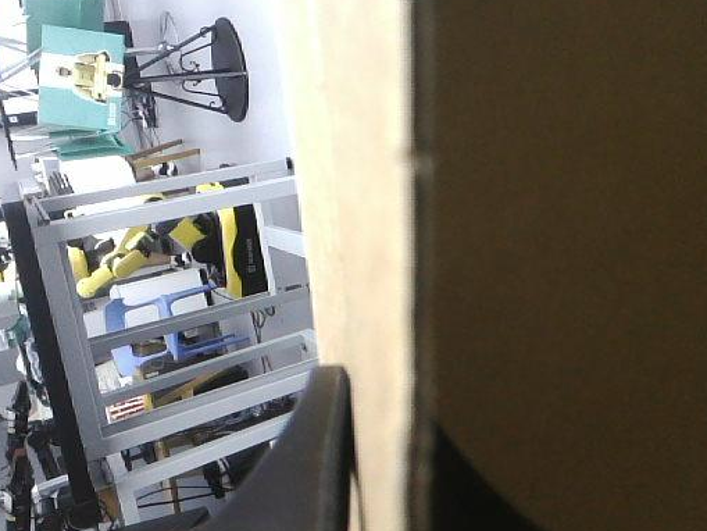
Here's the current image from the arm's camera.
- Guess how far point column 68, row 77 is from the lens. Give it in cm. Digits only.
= 340.0
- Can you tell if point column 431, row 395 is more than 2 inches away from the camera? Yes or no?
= yes
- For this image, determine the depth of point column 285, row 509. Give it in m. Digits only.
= 0.076
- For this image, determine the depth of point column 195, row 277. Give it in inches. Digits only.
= 154.5
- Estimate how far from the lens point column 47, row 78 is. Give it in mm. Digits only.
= 3367
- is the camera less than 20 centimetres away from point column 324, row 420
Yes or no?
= yes
